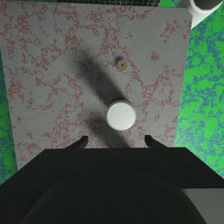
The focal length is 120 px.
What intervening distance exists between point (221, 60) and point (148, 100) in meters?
0.978

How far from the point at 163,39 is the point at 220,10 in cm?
96.1

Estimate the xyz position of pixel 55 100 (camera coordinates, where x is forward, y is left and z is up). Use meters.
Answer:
(0.375, 0.173, 0.035)

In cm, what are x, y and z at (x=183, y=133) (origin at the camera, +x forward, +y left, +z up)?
(101.3, -63.4, -18.3)

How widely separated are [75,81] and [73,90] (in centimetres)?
3.0

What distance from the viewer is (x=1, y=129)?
1.090 metres

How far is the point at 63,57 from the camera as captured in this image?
0.348m

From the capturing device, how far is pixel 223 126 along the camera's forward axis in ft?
3.227

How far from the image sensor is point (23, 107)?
38.5 centimetres

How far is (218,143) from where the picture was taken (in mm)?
1016

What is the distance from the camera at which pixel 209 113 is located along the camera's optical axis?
38.08 inches

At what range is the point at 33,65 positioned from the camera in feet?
1.173

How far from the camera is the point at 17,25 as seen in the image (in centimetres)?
33.8
